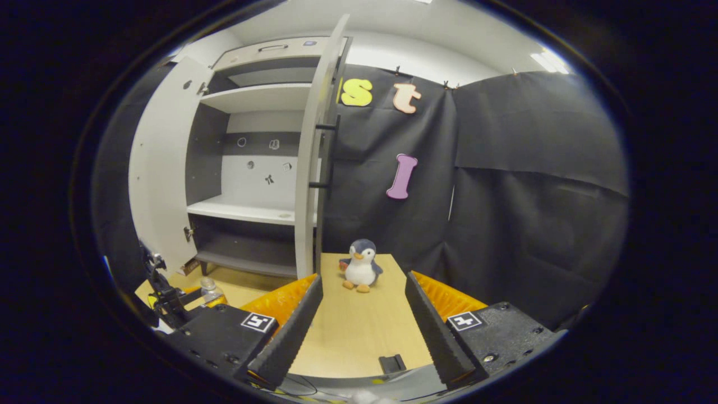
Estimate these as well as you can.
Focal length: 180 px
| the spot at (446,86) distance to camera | 92.2 centimeters |
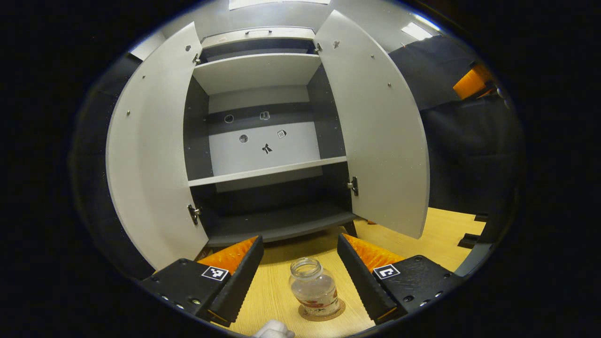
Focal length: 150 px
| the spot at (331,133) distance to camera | 47.7 centimeters |
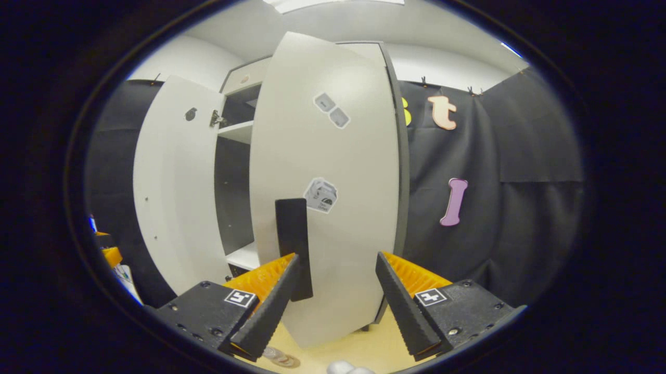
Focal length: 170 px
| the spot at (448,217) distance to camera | 71.4 centimeters |
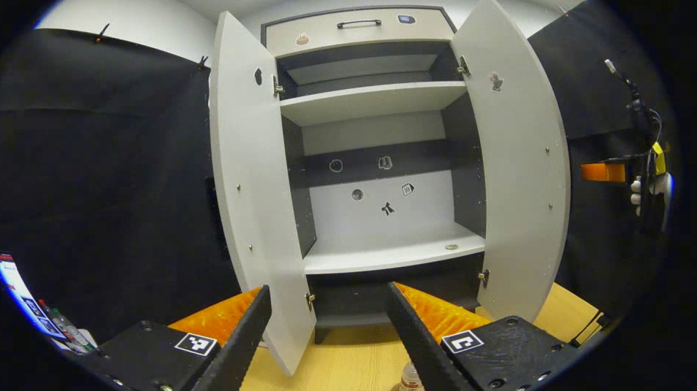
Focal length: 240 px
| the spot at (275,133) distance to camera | 42.6 centimeters |
